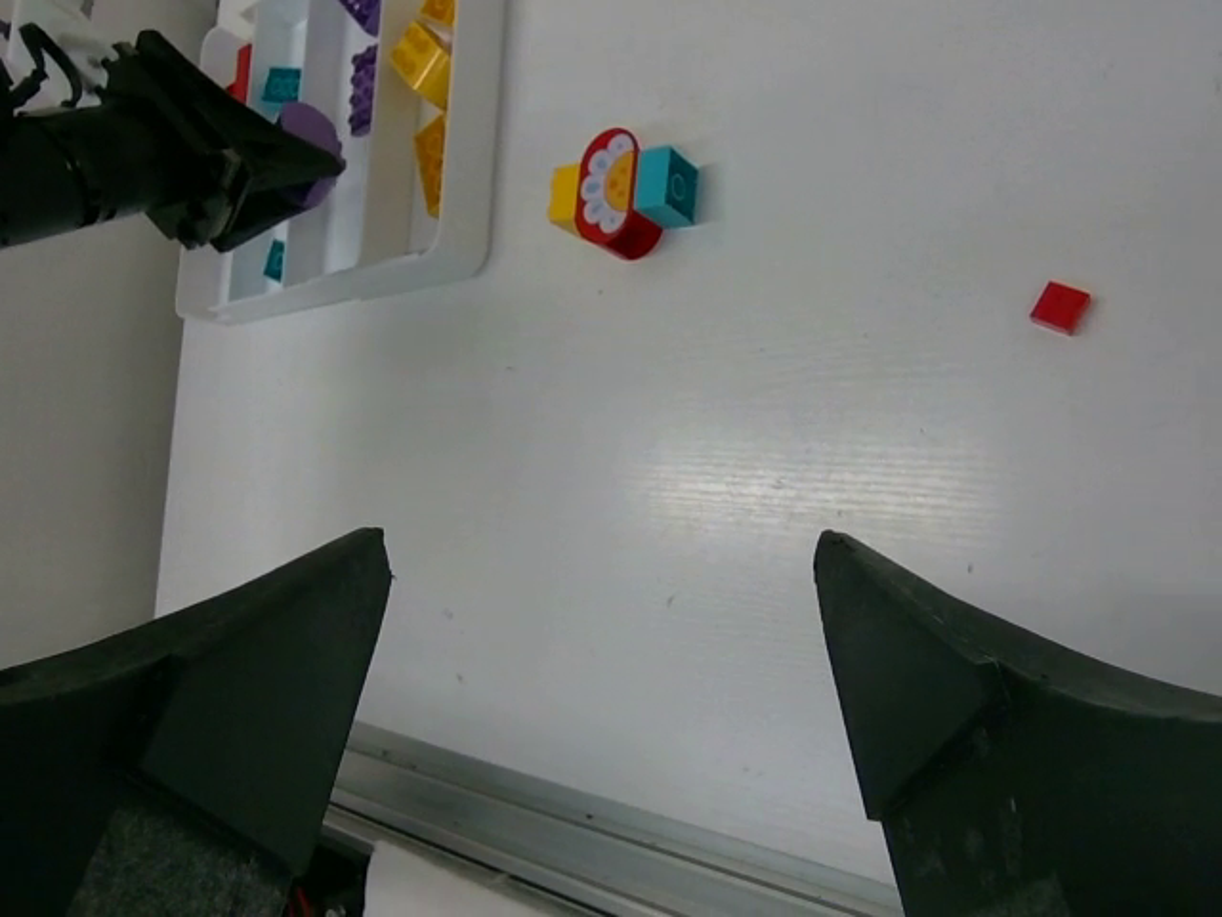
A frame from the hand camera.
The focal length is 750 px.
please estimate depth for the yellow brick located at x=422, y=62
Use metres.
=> Its depth is about 0.484 metres.
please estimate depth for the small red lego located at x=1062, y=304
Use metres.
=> Its depth is about 0.294 metres.
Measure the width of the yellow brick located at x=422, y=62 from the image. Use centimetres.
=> Roughly 3.2 centimetres.
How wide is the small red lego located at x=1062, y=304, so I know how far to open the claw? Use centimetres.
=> I'd put it at 1.7 centimetres.
